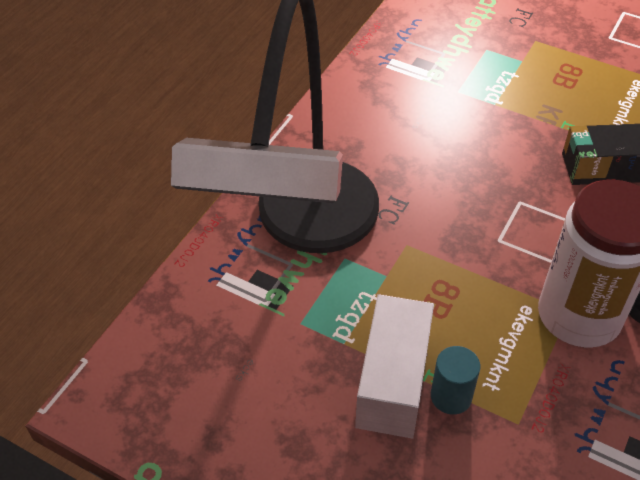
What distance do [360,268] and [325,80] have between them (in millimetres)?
272

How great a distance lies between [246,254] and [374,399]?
0.735 feet

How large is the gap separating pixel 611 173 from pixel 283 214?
334 millimetres

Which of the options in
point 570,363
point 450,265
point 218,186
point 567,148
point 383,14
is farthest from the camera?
point 383,14

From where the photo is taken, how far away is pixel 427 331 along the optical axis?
72.3 cm

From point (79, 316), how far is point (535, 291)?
1316 mm

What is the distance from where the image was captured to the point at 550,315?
76.7cm

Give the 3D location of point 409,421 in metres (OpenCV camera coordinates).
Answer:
(0.071, 0.144, 0.698)

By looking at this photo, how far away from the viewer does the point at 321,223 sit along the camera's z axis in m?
0.844

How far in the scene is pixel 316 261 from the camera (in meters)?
0.837

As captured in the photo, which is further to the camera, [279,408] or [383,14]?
[383,14]

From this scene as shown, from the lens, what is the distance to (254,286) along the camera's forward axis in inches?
32.24

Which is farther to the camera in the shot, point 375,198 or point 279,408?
point 375,198

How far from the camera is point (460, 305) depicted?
0.804 metres

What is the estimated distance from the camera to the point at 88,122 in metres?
2.298

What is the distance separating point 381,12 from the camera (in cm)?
108.4

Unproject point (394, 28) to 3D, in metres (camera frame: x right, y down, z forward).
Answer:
(0.090, -0.256, 1.064)

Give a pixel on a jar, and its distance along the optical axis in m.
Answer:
(594,266), 0.688 m
